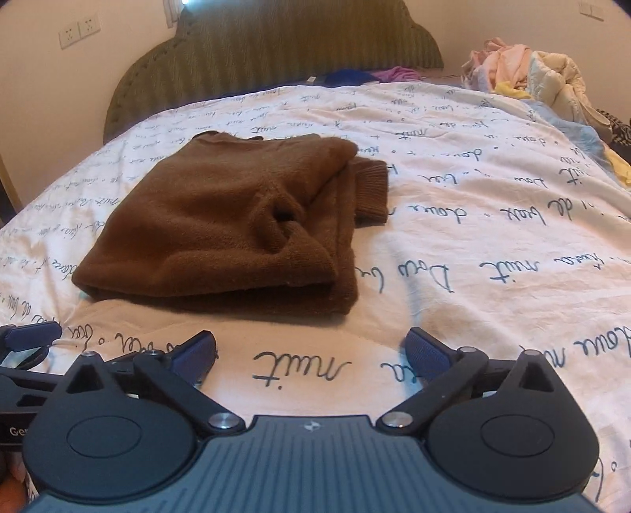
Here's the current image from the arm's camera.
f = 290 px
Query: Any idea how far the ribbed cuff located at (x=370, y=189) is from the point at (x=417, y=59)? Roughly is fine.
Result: 188 cm.
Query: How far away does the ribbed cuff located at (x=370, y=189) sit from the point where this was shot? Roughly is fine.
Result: 22 cm.
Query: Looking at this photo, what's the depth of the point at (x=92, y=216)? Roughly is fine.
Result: 28 cm.
